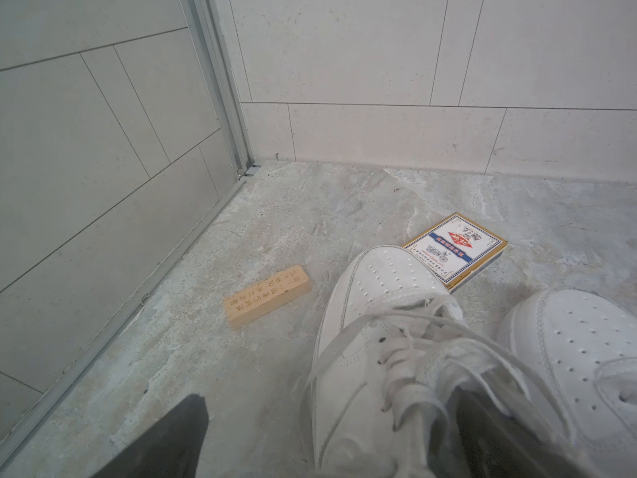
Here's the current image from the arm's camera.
The wooden block lies roughly 14.7 cm from the fingertips.
To grasp the playing-card box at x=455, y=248, the jaws have to slide right.
In the pointing direction, the distance still to close between the jaws and the playing-card box is 16.5 cm.
